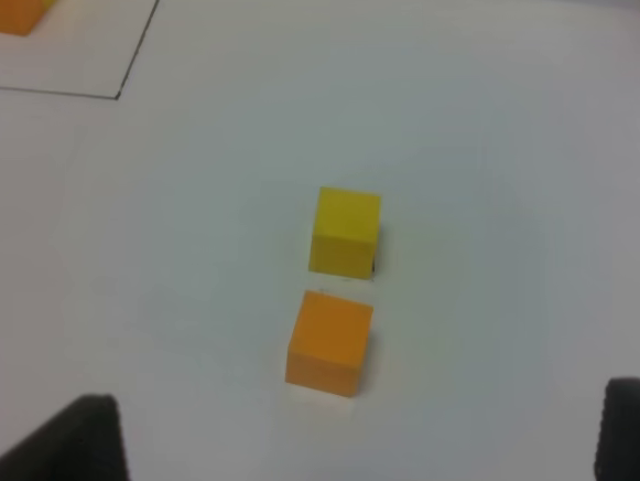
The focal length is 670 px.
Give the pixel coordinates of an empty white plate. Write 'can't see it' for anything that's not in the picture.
can't see it
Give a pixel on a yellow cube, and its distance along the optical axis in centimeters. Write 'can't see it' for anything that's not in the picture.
(344, 233), 41.0 cm
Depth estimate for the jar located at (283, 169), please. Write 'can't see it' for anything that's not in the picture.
can't see it
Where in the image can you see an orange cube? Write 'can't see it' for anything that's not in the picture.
(331, 342)
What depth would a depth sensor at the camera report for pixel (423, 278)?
44.2 cm
